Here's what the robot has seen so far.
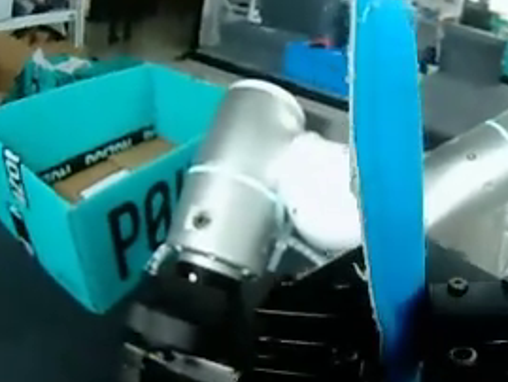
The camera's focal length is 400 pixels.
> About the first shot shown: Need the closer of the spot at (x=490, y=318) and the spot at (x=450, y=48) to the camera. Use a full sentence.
Between the spot at (x=450, y=48) and the spot at (x=490, y=318), the nearer to the camera turns out to be the spot at (x=490, y=318).
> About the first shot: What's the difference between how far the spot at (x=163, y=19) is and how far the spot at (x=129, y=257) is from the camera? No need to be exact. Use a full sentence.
Along the depth axis, the spot at (x=163, y=19) lies beyond the spot at (x=129, y=257) by 322 cm.
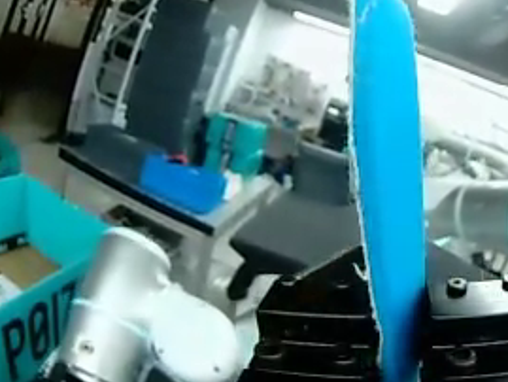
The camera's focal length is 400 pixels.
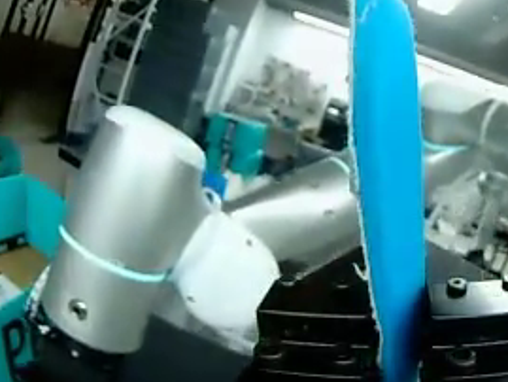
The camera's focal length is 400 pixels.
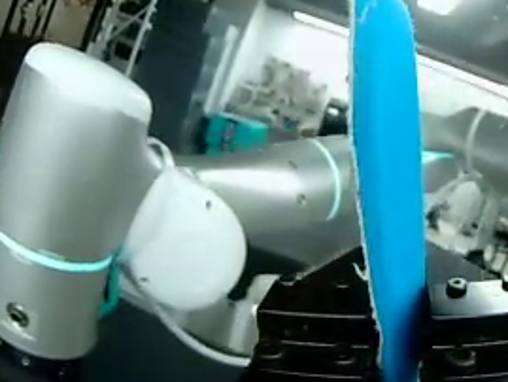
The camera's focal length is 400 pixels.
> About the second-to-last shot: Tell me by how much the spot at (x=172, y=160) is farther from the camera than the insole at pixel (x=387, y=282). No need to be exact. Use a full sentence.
The offset in depth of the spot at (x=172, y=160) relative to the insole at pixel (x=387, y=282) is 21 cm.
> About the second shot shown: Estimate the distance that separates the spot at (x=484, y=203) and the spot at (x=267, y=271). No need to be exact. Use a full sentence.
The spot at (x=484, y=203) and the spot at (x=267, y=271) are 98 cm apart.
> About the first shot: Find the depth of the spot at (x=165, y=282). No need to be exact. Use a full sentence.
The estimated depth of the spot at (x=165, y=282) from the camera is 35 cm.
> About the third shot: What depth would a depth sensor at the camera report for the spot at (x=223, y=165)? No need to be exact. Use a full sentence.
The camera is separated from the spot at (x=223, y=165) by 201 cm.
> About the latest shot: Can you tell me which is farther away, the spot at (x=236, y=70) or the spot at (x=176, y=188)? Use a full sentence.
Between the spot at (x=236, y=70) and the spot at (x=176, y=188), the one lying at greater depth is the spot at (x=236, y=70).
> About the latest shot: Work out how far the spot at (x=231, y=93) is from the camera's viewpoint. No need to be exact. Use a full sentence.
From where the picture was taken, the spot at (x=231, y=93) is about 437 cm away.
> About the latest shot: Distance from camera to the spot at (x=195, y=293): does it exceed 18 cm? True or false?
true
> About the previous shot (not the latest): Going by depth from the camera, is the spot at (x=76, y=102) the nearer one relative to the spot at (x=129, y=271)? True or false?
false
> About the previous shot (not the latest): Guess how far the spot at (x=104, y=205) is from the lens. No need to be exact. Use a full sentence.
The image puts the spot at (x=104, y=205) at a depth of 28 cm.
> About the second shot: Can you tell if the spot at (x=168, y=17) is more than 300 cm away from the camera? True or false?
false
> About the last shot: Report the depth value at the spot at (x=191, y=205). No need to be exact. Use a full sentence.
The spot at (x=191, y=205) sits 26 cm from the camera.
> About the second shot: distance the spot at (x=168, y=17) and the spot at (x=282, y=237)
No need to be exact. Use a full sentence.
From the spot at (x=168, y=17) to the spot at (x=282, y=237) it is 108 cm.
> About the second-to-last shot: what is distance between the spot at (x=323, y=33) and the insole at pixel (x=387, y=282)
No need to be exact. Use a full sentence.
Between the spot at (x=323, y=33) and the insole at pixel (x=387, y=282), the distance is 443 cm.
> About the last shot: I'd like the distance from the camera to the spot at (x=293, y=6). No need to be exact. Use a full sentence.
The z-distance from the camera to the spot at (x=293, y=6) is 411 cm.
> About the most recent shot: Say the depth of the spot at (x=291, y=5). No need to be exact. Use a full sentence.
The distance between the lens and the spot at (x=291, y=5) is 411 cm.
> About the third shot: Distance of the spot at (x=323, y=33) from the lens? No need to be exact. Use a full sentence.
The spot at (x=323, y=33) sits 409 cm from the camera.
